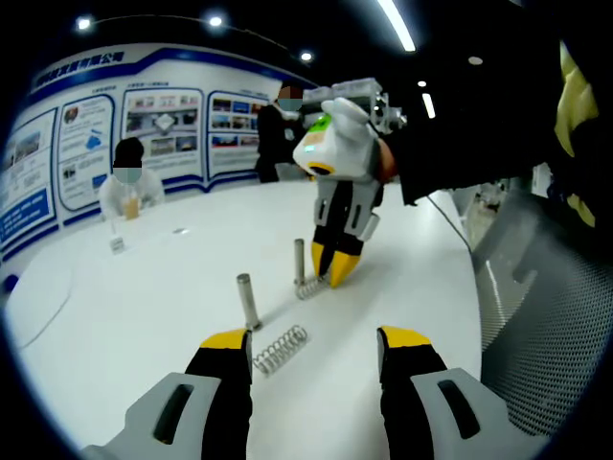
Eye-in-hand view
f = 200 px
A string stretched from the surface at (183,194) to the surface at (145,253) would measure 191cm.
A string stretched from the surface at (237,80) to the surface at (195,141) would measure 97cm.
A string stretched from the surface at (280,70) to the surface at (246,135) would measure 125cm.
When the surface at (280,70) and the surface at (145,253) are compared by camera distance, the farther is the surface at (280,70).
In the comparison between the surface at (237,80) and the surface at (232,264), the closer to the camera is the surface at (232,264).
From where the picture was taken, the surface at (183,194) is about 184cm away.
